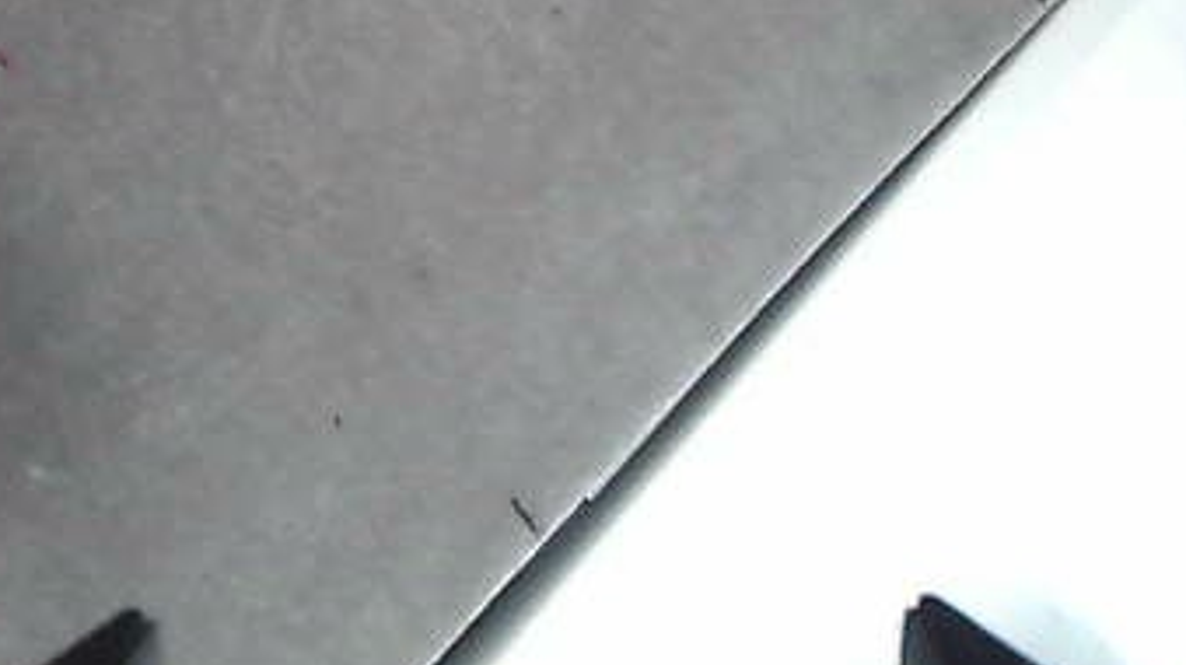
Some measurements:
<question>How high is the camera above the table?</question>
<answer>roughly 308 mm</answer>
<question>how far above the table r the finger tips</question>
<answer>roughly 195 mm</answer>
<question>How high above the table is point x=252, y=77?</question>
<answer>roughly 0 mm</answer>
